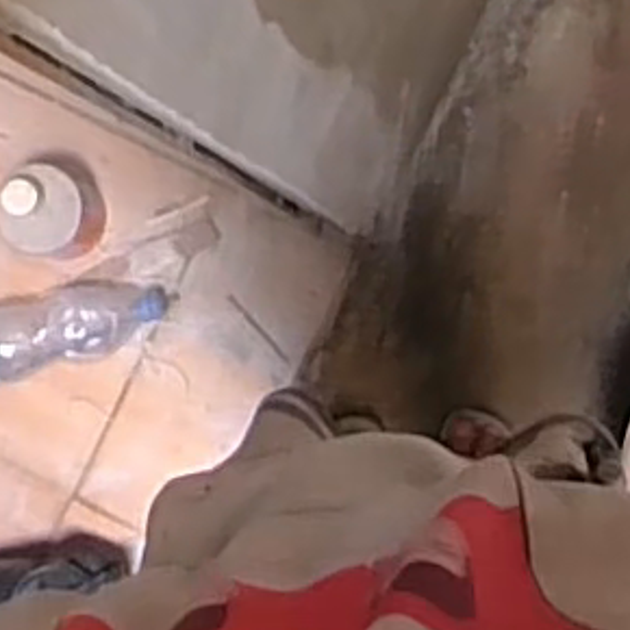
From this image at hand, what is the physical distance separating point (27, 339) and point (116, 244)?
15.6 centimetres

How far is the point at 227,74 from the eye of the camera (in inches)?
23.68

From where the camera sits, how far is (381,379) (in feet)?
4.869

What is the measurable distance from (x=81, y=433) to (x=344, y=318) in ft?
1.146

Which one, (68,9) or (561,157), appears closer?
(68,9)

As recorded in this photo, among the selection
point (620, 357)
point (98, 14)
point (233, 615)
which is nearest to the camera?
point (233, 615)

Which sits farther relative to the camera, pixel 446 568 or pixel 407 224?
pixel 407 224

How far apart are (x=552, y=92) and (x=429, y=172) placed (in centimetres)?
17.2

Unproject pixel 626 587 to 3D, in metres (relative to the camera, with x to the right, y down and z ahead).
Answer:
(0.115, 0.101, 0.458)

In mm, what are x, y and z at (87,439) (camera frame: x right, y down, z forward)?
(-272, 150, 1524)

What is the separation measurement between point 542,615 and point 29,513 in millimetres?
1234

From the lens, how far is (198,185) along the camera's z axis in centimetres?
148.3

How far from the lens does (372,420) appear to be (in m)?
1.480

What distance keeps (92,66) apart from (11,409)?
113.7 centimetres

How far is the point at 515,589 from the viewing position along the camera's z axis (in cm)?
41.9

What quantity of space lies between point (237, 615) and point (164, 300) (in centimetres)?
112.3

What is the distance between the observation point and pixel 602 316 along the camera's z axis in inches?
56.74

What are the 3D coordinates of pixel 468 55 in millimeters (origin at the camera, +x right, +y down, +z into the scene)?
(177, -299, 1433)

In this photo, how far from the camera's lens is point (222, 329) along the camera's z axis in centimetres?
150.0

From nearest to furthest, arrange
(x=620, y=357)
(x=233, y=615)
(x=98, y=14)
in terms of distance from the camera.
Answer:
(x=233, y=615) → (x=98, y=14) → (x=620, y=357)

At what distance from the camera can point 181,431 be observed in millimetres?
1507

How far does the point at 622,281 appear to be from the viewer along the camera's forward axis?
1.444 meters

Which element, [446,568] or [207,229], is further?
[207,229]
